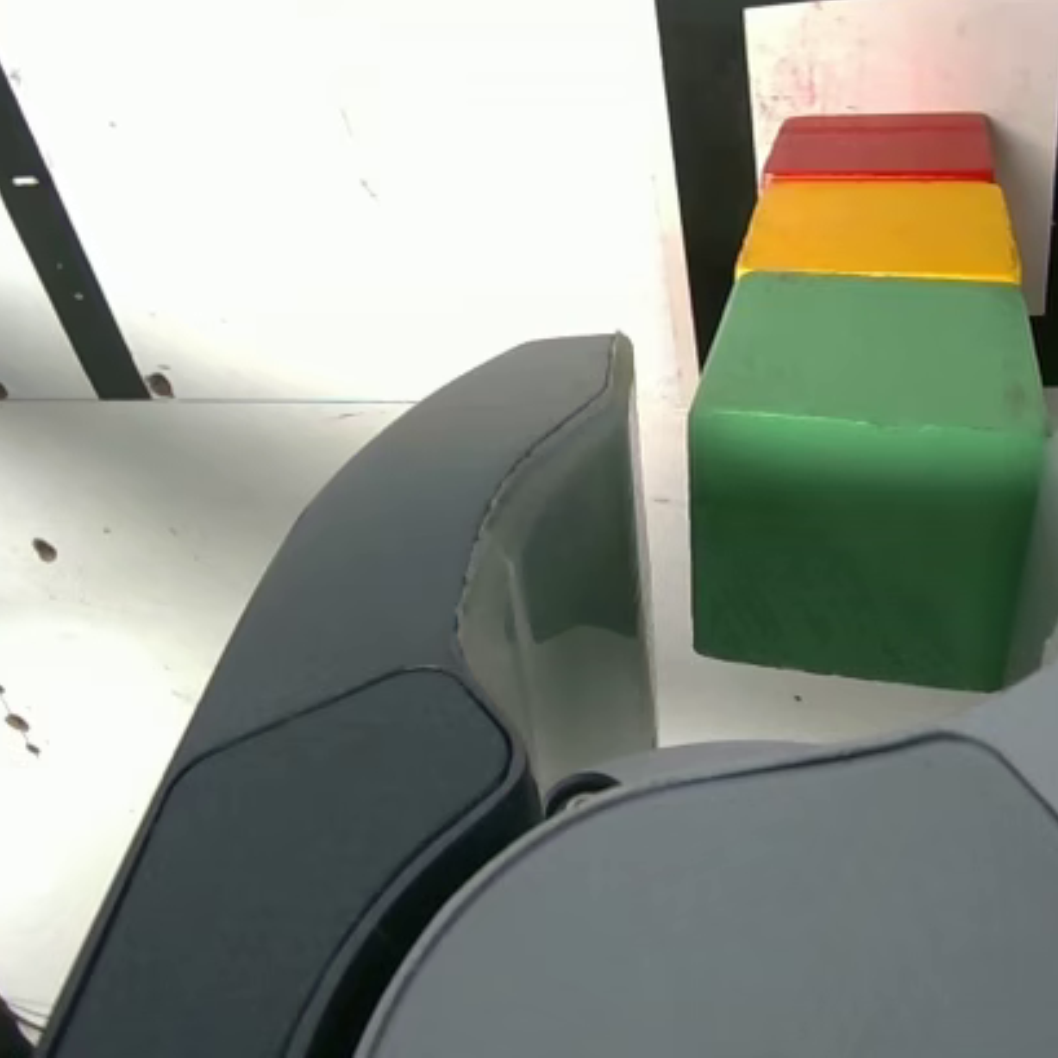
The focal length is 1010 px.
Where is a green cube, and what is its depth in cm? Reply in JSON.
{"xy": [867, 435], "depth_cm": 10.7}
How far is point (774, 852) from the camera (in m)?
0.056
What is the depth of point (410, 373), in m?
0.274
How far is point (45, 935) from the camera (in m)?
0.535
